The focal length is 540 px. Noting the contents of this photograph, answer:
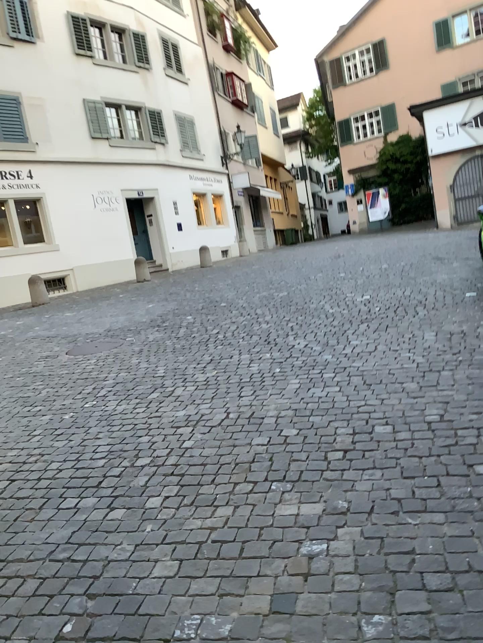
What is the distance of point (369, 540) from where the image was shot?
2172 millimetres

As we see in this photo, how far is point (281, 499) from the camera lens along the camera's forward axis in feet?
8.60

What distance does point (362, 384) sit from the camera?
4020mm

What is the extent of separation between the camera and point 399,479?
259cm

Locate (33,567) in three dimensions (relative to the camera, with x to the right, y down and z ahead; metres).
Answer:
(-0.93, 1.14, 2.41)

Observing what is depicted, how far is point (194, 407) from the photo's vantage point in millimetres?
4238

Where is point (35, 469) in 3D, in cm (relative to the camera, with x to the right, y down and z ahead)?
(-134, 101, 349)

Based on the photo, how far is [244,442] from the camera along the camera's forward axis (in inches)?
134

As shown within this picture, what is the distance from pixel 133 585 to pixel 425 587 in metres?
1.13

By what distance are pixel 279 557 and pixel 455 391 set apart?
1915mm

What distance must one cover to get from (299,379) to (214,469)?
5.00 feet

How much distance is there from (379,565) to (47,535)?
5.35ft

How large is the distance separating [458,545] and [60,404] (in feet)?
12.3

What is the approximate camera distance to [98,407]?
4656 millimetres

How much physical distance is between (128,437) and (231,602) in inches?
79.5

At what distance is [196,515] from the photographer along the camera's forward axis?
8.61ft

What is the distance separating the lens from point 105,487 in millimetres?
3090

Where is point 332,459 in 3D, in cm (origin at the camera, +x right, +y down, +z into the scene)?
(50, 80, 293)
